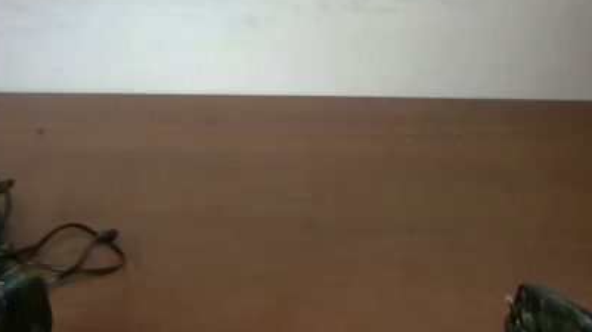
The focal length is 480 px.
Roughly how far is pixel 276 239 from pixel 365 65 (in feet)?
1.006

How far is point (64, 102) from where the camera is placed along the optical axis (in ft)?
1.995

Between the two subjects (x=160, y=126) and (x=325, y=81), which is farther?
(x=325, y=81)

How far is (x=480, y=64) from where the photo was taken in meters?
0.596

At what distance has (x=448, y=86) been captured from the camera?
614 mm

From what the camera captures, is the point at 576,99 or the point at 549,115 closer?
the point at 549,115

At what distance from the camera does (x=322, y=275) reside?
1.151ft

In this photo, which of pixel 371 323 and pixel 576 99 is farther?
pixel 576 99

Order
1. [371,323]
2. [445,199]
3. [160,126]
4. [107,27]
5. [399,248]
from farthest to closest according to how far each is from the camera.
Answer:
[107,27] > [160,126] > [445,199] > [399,248] > [371,323]

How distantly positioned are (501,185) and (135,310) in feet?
1.082

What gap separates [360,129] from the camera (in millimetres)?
540

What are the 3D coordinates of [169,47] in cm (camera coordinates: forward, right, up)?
(60.3, -16.4, 15.2)

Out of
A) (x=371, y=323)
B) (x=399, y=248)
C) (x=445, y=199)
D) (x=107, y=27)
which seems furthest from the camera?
(x=107, y=27)

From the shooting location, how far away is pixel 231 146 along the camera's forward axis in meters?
0.508

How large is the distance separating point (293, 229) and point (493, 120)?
30.5cm

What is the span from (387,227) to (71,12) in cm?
47.3

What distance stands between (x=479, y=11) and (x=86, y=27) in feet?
1.600

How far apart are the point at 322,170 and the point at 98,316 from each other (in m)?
0.235

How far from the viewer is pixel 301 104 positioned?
0.600 metres

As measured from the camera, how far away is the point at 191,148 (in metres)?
0.505

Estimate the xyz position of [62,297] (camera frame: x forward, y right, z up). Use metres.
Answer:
(0.333, -0.161, -0.090)

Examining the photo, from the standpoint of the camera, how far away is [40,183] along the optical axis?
44.8cm

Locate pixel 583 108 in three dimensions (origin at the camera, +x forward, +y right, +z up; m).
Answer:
(0.587, 0.352, 0.071)
